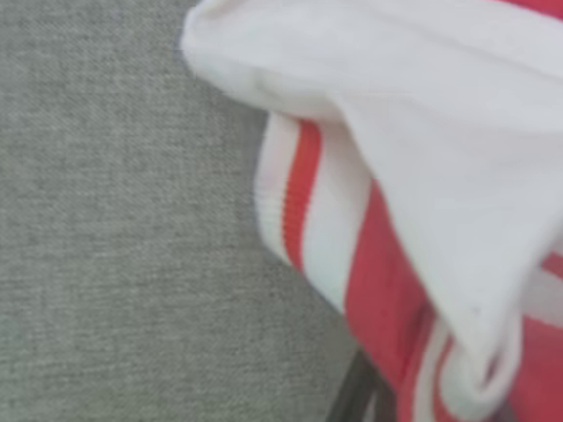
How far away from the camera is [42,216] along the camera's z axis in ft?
0.540

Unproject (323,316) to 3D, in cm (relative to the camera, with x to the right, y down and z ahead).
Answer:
(0.9, 2.4, 15.5)

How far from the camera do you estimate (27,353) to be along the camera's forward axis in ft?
0.504

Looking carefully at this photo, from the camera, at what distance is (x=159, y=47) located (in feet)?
0.592

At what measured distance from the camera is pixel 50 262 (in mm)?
161

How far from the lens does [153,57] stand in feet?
0.589

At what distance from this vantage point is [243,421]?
0.485 ft

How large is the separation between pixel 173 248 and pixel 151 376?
29 mm

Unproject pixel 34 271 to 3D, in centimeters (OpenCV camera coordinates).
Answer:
(-5.2, 1.4, 16.0)

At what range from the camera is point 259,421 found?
0.485 feet

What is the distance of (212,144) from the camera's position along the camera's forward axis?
0.560 feet

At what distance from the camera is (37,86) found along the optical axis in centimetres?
17.7

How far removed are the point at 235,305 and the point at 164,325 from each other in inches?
0.62

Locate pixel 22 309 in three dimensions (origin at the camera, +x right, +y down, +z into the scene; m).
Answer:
(-0.054, 0.022, 0.157)
